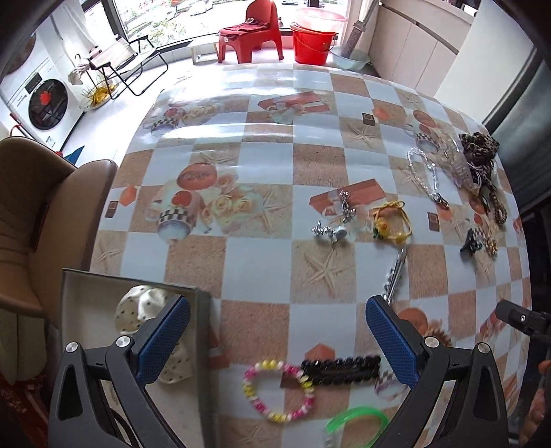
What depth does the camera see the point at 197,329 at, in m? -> 0.153
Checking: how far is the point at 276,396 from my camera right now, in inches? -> 6.5
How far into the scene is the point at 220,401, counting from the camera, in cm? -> 16.1
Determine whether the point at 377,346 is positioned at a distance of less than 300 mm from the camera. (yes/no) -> yes
